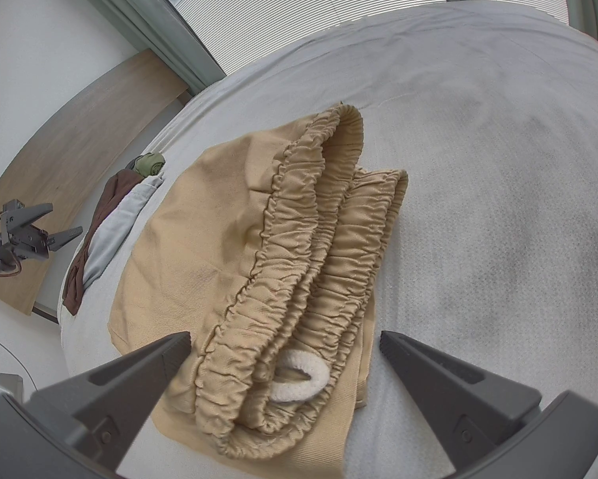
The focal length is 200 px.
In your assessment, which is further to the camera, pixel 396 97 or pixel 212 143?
pixel 212 143

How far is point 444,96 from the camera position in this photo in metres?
0.135

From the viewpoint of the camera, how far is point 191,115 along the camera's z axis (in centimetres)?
60.4

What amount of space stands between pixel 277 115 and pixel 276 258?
24.9cm

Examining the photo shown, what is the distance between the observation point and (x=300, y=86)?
28.6 centimetres

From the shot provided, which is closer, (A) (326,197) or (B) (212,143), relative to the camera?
(A) (326,197)

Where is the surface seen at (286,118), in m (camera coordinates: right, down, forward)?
(-0.014, -0.156, 0.240)

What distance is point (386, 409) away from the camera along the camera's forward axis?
6.7 cm

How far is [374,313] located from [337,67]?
0.362 metres

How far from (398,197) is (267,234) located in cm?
6.9

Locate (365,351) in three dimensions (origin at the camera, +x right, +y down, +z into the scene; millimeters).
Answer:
(30, 50, 83)

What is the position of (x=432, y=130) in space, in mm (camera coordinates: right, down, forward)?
(99, -79, 125)

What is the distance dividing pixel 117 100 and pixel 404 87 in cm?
127.1

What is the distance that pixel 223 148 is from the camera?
0.577ft

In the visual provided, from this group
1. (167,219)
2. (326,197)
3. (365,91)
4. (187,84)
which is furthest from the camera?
(187,84)

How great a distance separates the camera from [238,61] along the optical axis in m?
0.941

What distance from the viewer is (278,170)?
0.322 feet

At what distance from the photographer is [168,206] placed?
0.172 metres

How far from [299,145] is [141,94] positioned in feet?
4.371

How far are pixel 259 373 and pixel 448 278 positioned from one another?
0.090 m

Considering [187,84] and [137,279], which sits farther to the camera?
[187,84]

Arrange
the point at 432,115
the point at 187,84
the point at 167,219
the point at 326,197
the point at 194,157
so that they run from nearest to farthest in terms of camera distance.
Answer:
the point at 326,197
the point at 432,115
the point at 167,219
the point at 194,157
the point at 187,84

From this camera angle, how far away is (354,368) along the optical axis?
7.7 centimetres
